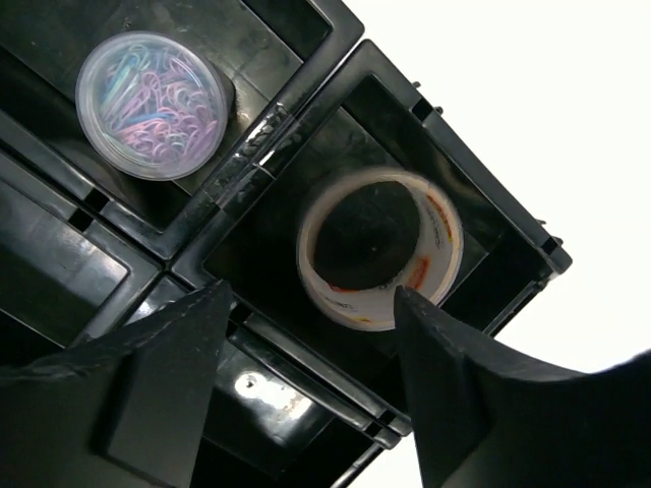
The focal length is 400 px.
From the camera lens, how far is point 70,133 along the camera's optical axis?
0.566ft

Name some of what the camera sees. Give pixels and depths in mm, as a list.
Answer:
- white tape roll (439, 220): 218 mm

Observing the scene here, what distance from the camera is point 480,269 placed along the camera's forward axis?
263 millimetres

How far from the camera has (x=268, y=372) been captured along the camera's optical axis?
26.2cm

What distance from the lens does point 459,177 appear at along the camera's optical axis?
17.6 centimetres

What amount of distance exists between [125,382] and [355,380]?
12.6 centimetres

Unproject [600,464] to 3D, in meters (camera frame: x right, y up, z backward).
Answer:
(0.030, -0.024, -0.043)

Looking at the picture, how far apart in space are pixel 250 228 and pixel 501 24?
0.625 ft

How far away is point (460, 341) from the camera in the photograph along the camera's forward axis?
0.090 metres

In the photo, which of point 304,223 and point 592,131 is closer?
point 304,223

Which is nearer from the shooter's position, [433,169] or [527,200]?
[433,169]

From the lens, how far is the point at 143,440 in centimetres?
8.2

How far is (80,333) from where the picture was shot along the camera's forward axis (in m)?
0.162

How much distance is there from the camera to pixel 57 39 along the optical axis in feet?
0.654

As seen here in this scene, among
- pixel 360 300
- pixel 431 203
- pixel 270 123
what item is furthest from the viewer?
pixel 360 300

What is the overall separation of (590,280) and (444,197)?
0.159 m

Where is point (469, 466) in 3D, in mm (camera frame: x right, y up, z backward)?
(27, -41, -74)

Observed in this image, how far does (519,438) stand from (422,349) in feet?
0.156
